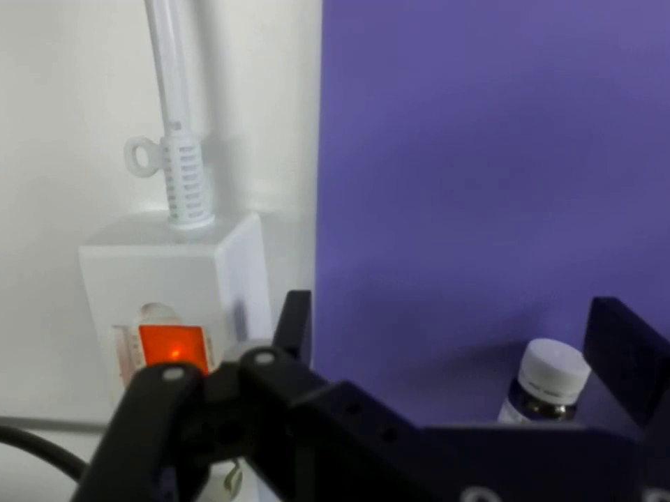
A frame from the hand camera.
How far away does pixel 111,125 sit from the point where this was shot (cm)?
About 18.3 centimetres
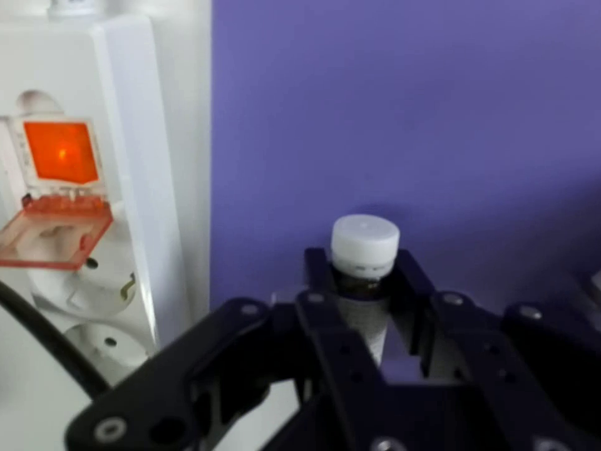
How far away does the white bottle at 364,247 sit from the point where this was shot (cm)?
About 15.2 centimetres
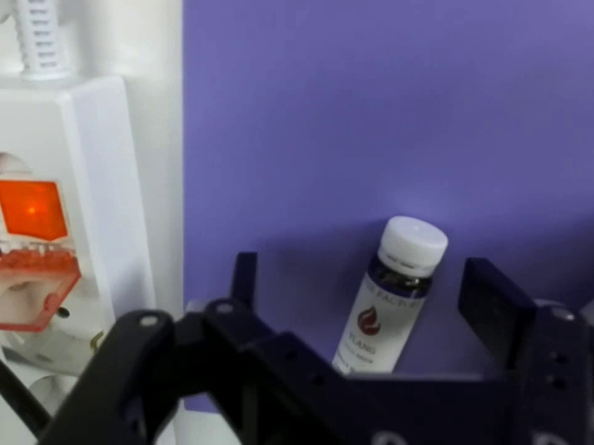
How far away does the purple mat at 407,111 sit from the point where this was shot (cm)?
About 16.0 centimetres
